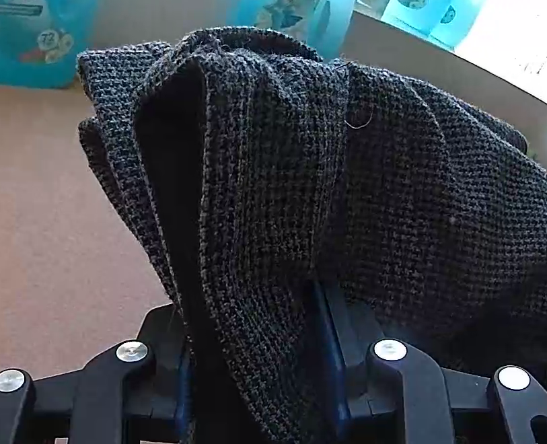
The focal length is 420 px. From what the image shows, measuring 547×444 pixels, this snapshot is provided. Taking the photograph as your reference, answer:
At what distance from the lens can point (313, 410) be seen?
9.1cm

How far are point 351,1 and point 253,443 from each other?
544mm

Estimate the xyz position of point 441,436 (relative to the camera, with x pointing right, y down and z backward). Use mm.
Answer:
(27, 36, -57)

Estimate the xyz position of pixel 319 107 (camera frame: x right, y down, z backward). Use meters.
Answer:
(0.011, -0.027, -0.097)

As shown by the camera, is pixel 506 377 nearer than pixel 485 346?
Yes

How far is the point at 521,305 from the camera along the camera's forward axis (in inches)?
4.36

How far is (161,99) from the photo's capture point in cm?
8.4

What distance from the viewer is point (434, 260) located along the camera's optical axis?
0.366 ft

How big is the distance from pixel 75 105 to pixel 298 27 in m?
0.29

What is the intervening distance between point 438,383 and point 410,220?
0.05 metres

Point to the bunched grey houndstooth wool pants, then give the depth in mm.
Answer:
(336,190), 106 mm

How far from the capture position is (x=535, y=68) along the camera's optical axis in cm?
176.5

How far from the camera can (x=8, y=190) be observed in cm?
29.1

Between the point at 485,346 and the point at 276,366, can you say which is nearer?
the point at 276,366

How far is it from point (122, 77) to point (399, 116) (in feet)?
0.24

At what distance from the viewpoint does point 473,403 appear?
6.6 cm

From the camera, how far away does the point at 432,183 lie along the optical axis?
0.11 m

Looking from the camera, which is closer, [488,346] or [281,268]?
[281,268]
